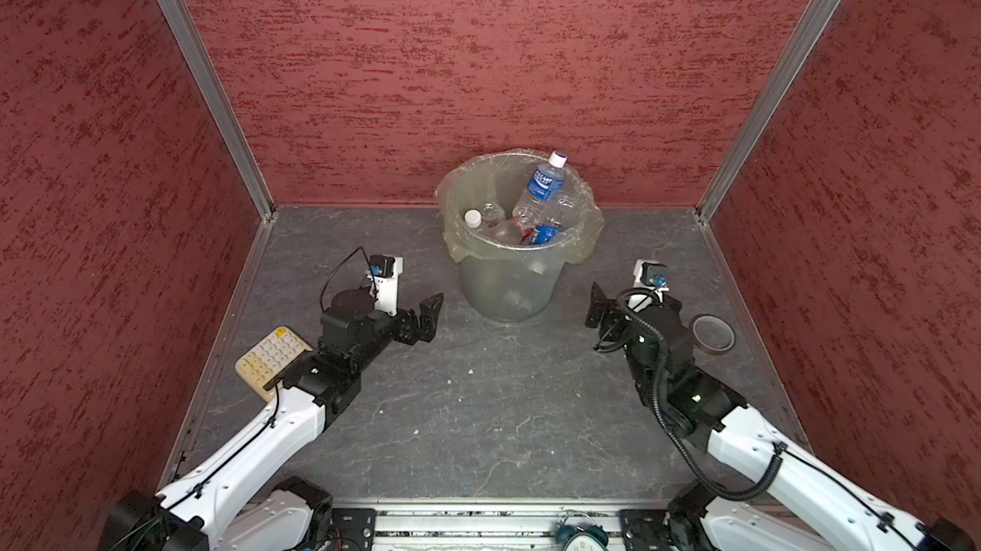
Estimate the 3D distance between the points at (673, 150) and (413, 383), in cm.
82.3
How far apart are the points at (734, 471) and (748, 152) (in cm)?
81.9
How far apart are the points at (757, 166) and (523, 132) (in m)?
0.55
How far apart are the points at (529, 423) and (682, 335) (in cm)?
41.7
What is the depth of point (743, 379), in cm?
94.1
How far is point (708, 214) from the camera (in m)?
1.26
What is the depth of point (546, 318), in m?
1.03
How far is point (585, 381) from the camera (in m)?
0.94
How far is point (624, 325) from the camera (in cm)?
69.1
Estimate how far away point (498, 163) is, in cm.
94.7
